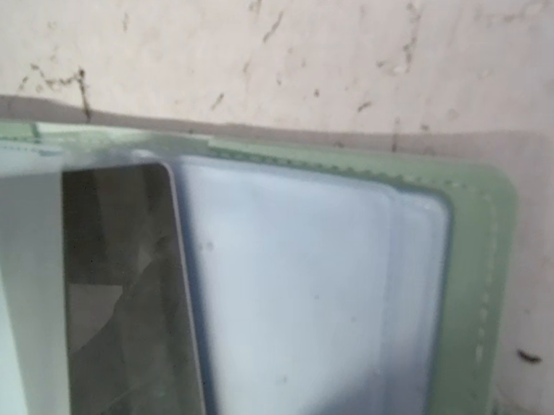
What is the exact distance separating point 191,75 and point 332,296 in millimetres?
51

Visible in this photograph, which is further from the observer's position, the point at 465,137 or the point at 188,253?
the point at 188,253

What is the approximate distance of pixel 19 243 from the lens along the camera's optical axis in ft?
0.393

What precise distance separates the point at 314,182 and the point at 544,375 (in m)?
0.052

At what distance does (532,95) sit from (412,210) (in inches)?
1.02

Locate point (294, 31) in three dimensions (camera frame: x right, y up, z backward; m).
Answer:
(0.003, 0.031, -0.092)

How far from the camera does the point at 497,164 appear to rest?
3.27 inches

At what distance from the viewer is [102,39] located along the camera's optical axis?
10.9cm

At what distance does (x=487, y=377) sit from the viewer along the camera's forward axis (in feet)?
0.285

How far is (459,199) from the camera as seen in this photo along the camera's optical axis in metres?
0.084

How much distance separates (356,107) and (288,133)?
0.014m

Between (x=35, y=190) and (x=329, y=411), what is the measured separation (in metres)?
0.081

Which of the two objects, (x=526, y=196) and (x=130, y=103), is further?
(x=130, y=103)

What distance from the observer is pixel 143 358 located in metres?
0.110

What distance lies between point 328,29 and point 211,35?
0.024 metres

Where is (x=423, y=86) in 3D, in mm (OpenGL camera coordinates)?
(26, 20, -85)

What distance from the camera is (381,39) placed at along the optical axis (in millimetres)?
87

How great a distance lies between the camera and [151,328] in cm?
10.8

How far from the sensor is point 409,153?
0.088 m

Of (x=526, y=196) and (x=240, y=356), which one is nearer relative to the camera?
(x=526, y=196)

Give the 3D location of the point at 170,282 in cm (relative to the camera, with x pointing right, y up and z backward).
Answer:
(-2.3, -1.5, -10.4)
